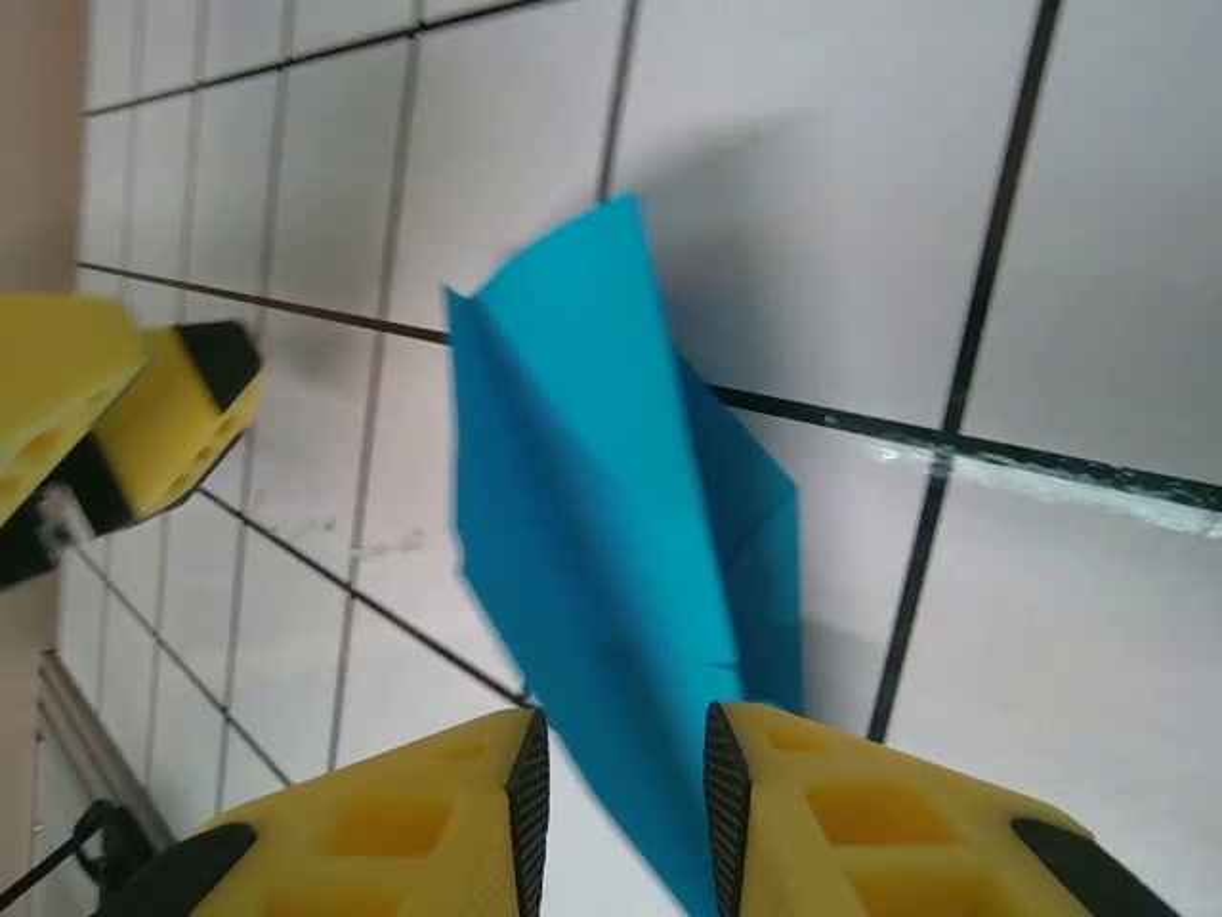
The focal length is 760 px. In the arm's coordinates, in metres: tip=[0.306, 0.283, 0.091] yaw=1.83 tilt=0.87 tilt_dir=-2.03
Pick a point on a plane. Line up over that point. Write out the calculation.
Plane: pixel (573, 516)
Spot straight below the gripper: (883, 652)
Gap right in the picture ≈ -0.060 m
Gap up in the picture ≈ 0.027 m
Picture right, in the arm's axes = (cos(yaw), sin(yaw)) = (cos(1.83), sin(1.83)) = (-0.256, 0.967)
Picture up, in the arm's axes = (-sin(yaw), cos(yaw)) = (-0.967, -0.256)
Move = gap right * picture right + gap up * picture up = -0.060 * (-0.256, 0.967) + 0.027 * (-0.967, -0.256) = (-0.011, -0.065) m
New position = tip + move = (0.306, 0.283) + (-0.011, -0.065) = (0.295, 0.218) m
Distance to move = sqrt((-0.011)^2 + (-0.065)^2) = 0.066 m
Lined up before the move (within 0.02 m)? 0.066 >= 0.02, so no
